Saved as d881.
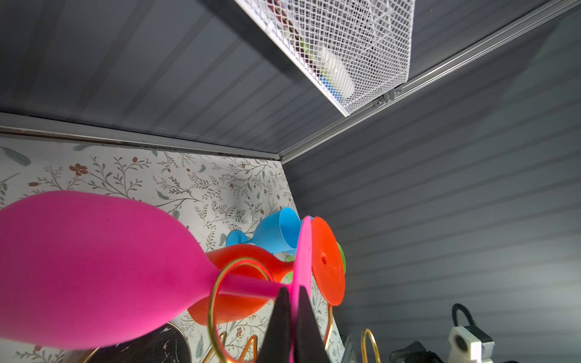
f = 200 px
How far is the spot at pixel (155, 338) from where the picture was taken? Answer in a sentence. The camera sees the spot at pixel (155, 338) at a depth of 0.296 m.
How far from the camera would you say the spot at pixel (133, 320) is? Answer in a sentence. The distance between the camera and the spot at pixel (133, 320) comes out to 0.098 m.
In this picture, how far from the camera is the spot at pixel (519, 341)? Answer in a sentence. Relative to the camera, the spot at pixel (519, 341) sits at a depth of 0.565 m.
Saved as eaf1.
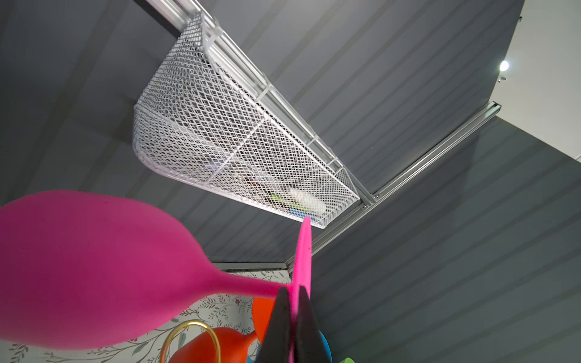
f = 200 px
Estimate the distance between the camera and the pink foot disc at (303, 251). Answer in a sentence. The camera depth at the pink foot disc at (303, 251) is 0.100 m.
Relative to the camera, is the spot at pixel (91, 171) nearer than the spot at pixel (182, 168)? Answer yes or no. No
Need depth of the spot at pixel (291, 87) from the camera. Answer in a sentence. As far as I can tell, the spot at pixel (291, 87) is 0.333 m from the camera.
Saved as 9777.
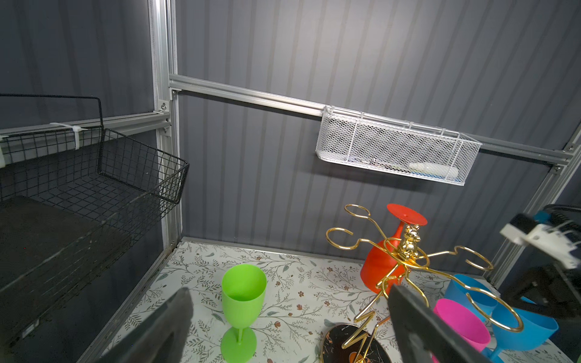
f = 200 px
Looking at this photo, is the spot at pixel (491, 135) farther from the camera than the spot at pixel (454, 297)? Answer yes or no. Yes
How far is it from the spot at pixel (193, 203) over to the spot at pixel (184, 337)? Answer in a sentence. The spot at pixel (193, 203) and the spot at pixel (184, 337) are 0.660 m apart.
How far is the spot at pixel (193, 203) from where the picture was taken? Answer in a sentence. The distance between the camera and the spot at pixel (193, 203) comes out to 0.685 m.
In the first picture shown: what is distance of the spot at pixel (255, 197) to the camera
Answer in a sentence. Seen from the camera, the spot at pixel (255, 197) lies at a depth of 0.626 m.
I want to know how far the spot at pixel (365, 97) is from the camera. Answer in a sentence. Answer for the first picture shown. The spot at pixel (365, 97) lies at roughly 0.350 m from the camera.
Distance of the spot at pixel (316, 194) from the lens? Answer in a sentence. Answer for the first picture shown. The spot at pixel (316, 194) is at a depth of 0.844 m.
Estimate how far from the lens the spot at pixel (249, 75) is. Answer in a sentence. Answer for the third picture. The distance from the camera to the spot at pixel (249, 75) is 0.553 m.
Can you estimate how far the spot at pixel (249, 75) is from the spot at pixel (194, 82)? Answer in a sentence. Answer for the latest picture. As the crow flies, the spot at pixel (194, 82) to the spot at pixel (249, 75) is 0.145 m.
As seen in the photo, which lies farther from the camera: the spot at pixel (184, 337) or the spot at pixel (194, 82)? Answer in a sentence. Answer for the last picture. In terms of distance to the camera, between the spot at pixel (184, 337) and the spot at pixel (194, 82) the larger belongs to the spot at pixel (194, 82).
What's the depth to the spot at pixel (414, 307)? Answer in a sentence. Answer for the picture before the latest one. The range from the camera to the spot at pixel (414, 307) is 0.657 m.
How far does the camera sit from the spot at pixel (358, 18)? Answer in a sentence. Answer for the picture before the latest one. Along the camera's viewing axis, the spot at pixel (358, 18) is 0.297 m out.
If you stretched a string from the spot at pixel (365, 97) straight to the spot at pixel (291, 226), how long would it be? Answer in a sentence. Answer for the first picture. In the real scene, the spot at pixel (365, 97) and the spot at pixel (291, 226) are separated by 0.287 m, point to point.
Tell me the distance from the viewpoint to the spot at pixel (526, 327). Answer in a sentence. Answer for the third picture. Looking through the camera, the spot at pixel (526, 327) is about 0.408 m away.
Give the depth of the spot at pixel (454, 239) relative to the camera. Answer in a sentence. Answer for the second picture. As far as I can tell, the spot at pixel (454, 239) is 0.649 m from the camera.
